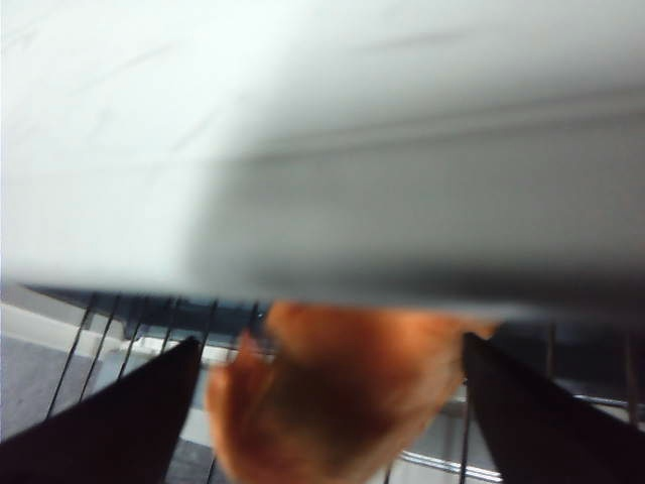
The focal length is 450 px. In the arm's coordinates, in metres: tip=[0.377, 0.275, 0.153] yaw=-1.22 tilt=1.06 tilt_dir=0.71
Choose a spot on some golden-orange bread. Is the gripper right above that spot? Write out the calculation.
Golden-orange bread: at (357, 380)
Where the gripper would land: (334, 349)
Error right in the image ≈ 0.005 m
Error up in the image ≈ -0.008 m
Image right, in the arm's axes = (cos(yaw), sin(yaw)) = (cos(-1.22), sin(-1.22)) = (0.344, -0.939)
Image up, in the arm's axes = (-sin(yaw), cos(yaw)) = (0.939, 0.344)
Move = error right * image right + error up * image up = 0.005 * (0.344, -0.939) + (-0.008) * (0.939, 0.344) = (-0.006, -0.007) m
Goal = tip + move = (0.377, 0.275) + (-0.006, -0.007) = (0.371, 0.268) m
Length of the move = sqrt((-0.006)^2 + (-0.007)^2) = 0.009 m
Lined up (within 0.02 m)? 0.009 < 0.02, so yes
